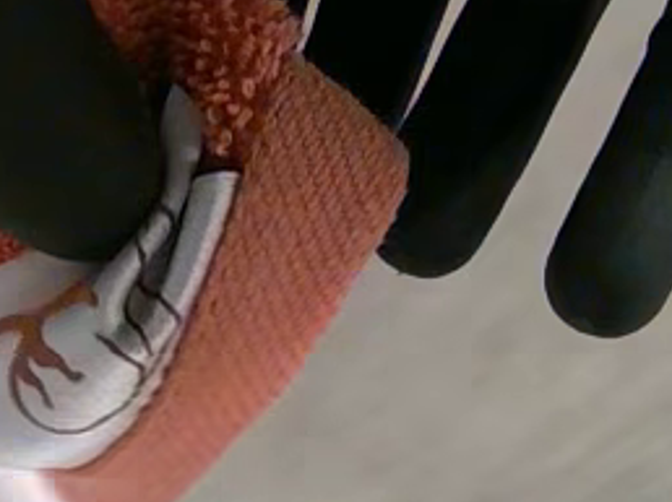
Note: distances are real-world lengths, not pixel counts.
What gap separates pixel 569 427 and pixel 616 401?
0.03 meters

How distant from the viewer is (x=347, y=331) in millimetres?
556

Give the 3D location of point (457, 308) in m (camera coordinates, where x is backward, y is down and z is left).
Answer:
(-0.553, 0.031, -0.064)

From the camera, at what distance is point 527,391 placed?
0.56 metres

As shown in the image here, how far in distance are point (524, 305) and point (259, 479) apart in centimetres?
17.5

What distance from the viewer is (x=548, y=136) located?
542mm

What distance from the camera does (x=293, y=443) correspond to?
1.851 feet

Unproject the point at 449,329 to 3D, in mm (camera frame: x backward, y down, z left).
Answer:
(-554, 43, -60)

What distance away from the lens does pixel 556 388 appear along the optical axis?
1.819 feet

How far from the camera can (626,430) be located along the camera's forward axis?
1.819 feet

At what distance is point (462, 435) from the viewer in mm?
559

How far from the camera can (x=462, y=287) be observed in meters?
0.55

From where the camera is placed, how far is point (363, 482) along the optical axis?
22.22 inches

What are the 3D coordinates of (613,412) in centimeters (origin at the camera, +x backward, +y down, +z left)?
(-55.4, 8.7, -14.9)
